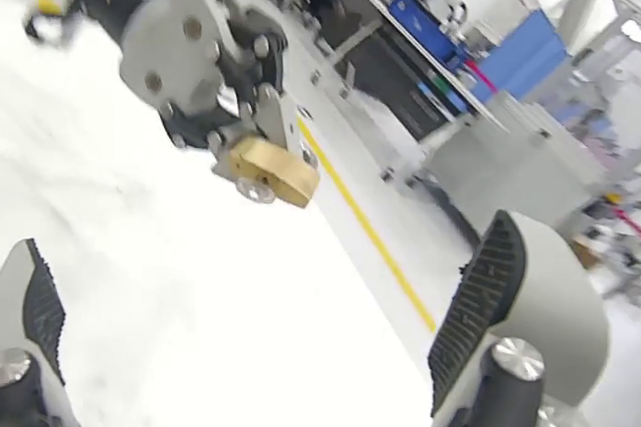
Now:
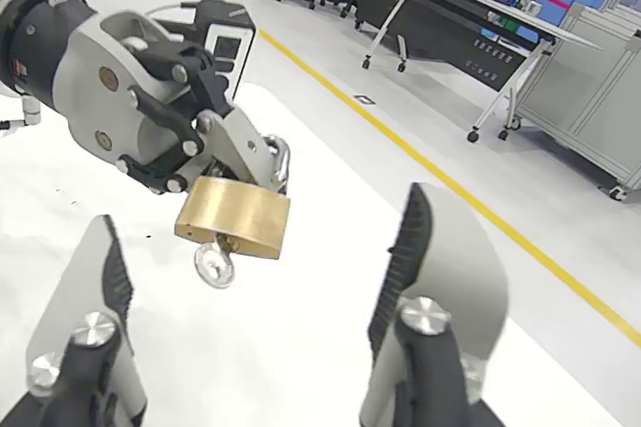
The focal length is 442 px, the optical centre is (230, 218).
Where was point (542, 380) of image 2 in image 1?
[414, 388]
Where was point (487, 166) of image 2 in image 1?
[390, 206]
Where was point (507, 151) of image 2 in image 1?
[409, 198]
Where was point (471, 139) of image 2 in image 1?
[384, 177]
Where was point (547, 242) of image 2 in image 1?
[420, 284]
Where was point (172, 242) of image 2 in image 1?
[145, 197]
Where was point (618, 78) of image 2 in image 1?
[514, 163]
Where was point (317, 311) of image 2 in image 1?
[259, 291]
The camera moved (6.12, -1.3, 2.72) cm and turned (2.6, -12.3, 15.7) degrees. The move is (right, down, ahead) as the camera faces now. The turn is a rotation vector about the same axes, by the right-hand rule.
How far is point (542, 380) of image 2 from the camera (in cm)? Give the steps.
Match in image 1: (414, 388)
Lens distortion: too large to triangulate
Estimated depth ~ 36.6 cm
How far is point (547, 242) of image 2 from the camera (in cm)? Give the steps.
Match in image 1: (420, 284)
Lens distortion: too large to triangulate
Estimated depth ~ 195.7 cm
